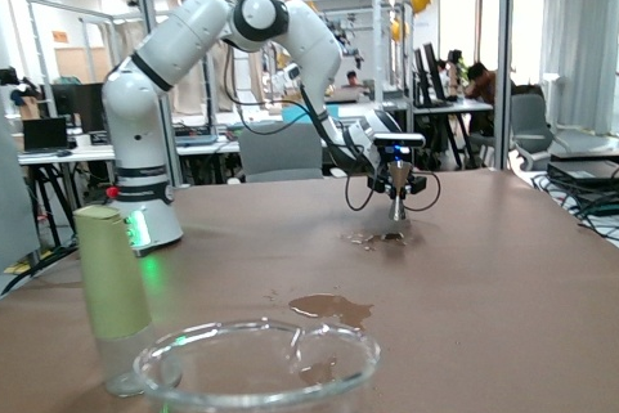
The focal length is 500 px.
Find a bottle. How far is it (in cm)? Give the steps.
Position in the image: (116, 297)
Edges: (95, 204), (137, 394)
Span in pixels = √((137 - 95)² + (394 - 204)²) = 195 px
Real span ≈ 24.1 cm
Distance from the camera = focal length × real span / span in pixels = 500 × 24.1 / 195 = 61.8 cm
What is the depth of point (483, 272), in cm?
91.5
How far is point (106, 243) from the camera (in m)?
0.567
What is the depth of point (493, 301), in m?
0.800
